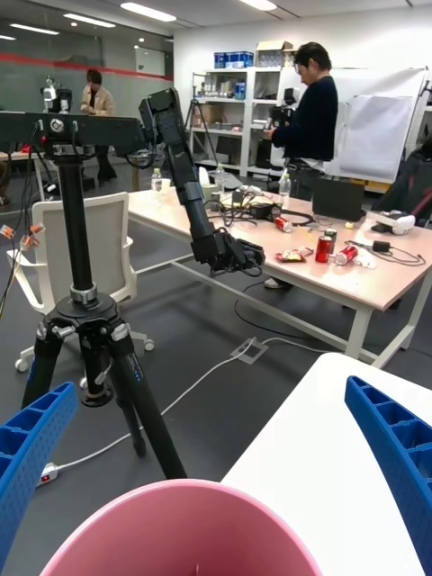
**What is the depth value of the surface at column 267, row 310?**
215.6 cm

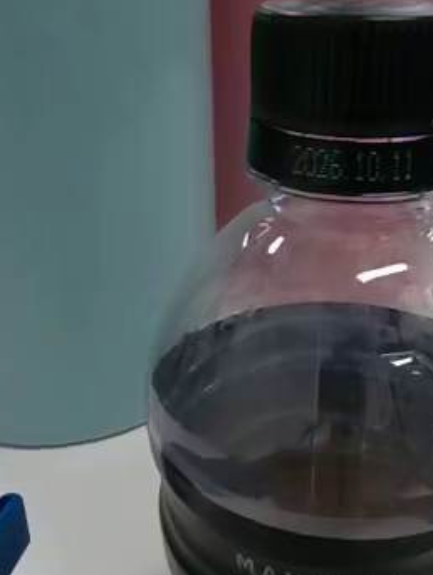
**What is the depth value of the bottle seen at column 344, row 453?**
8.8 cm

